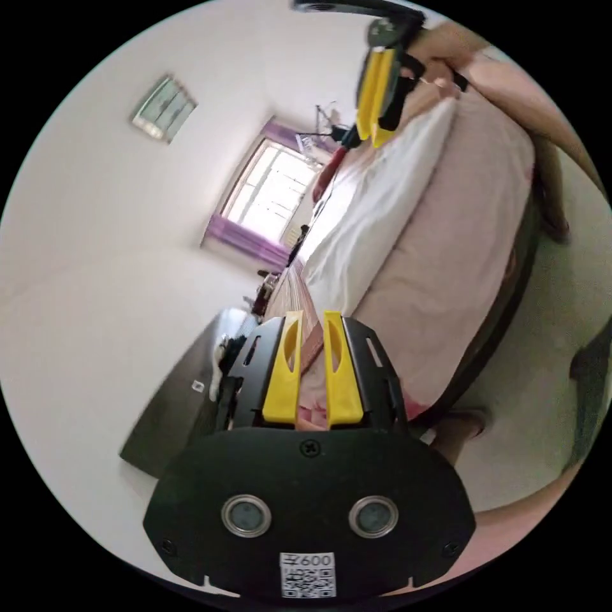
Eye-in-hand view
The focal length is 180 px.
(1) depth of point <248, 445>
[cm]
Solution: approximately 4.6 centimeters
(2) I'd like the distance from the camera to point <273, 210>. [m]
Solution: approximately 4.277 meters
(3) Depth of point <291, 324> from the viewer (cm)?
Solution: approximately 10.8 centimeters
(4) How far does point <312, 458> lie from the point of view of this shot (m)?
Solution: approximately 0.043 meters
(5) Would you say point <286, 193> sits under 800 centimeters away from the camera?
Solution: yep
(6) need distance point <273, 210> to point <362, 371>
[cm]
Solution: approximately 508.8 centimeters
